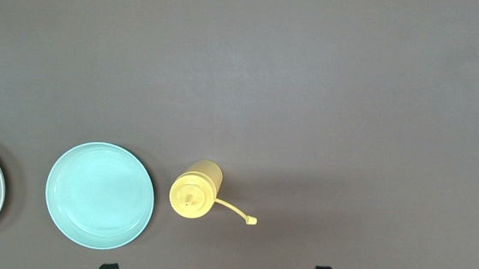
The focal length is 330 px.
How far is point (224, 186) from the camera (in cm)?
62.0
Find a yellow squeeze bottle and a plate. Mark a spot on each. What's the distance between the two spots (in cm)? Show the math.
Yellow squeeze bottle: pixel (193, 193), depth: about 44.7 cm
Plate: pixel (99, 191), depth: about 61.6 cm
Difference in the image plane: about 20.0 cm
Depth difference = 61.6 - 44.7 = 16.9 cm
Straight-line distance = sqrt(difference in the image plane^2 + depth difference^2) = sqrt(20.0^2 + 16.9^2) = 26.2 cm
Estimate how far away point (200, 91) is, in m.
0.604
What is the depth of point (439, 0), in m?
0.584
